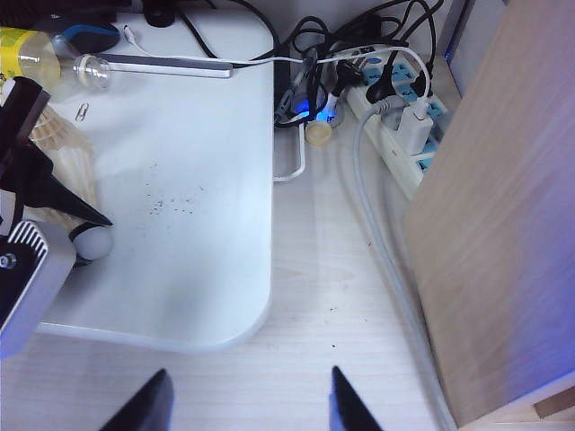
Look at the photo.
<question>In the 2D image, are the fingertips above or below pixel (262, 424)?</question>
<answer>above</answer>
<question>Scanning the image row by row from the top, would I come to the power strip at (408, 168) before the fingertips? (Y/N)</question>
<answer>Y</answer>
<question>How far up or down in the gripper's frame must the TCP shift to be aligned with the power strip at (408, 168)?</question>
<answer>106 millimeters down</answer>
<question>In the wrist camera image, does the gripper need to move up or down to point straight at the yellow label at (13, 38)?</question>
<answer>up</answer>
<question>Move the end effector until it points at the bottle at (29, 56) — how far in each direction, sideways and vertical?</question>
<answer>252 millimeters to the left, 6 millimeters up</answer>
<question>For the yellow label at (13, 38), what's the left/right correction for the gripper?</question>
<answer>268 millimeters to the left</answer>
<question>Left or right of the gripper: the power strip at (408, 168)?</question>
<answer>right</answer>
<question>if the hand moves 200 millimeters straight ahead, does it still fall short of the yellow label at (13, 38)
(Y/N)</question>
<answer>Y</answer>
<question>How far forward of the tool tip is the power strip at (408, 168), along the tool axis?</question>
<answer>341 millimeters</answer>
